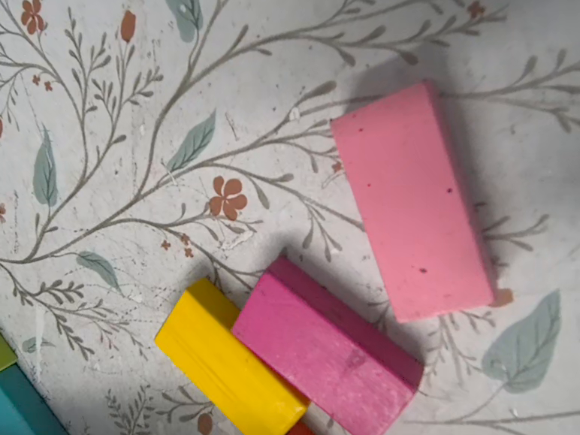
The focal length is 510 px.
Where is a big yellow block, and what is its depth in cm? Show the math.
Position in the image: (246, 390)
Endpoints: (176, 305), (293, 424)
Size in the image = sqrt((293 - 176)**2 + (424 - 305)**2) = 167 px
Actual size ~ 5.9 cm
Depth = focal length * actual size / size in the image = 510 * 5.9 / 167 = 18.0 cm
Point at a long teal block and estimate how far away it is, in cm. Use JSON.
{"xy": [21, 421], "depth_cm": 24.9}
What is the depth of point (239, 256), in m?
0.19
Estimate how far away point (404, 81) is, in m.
0.15
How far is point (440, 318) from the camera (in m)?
0.16
